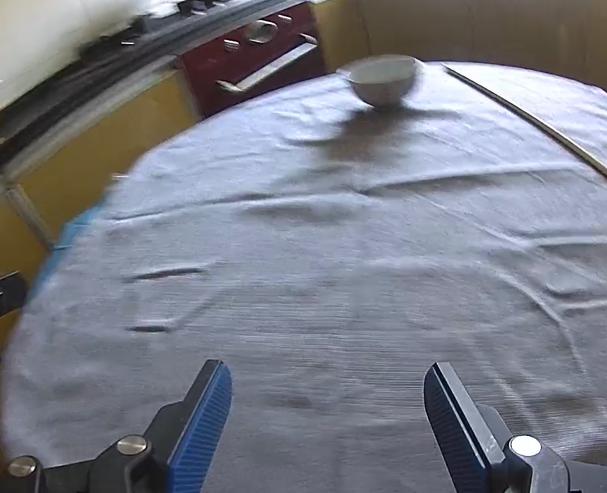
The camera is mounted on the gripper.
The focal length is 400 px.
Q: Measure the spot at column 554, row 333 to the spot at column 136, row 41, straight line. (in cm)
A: 102.7 centimetres.
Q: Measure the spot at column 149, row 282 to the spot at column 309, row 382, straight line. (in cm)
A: 21.3 centimetres.
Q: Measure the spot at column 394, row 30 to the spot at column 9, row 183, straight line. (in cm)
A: 141.5 centimetres.
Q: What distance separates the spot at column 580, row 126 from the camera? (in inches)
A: 15.7 inches.
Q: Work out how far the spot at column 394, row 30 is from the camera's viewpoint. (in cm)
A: 137.9 centimetres.
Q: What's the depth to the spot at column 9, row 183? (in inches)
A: 20.2 inches.
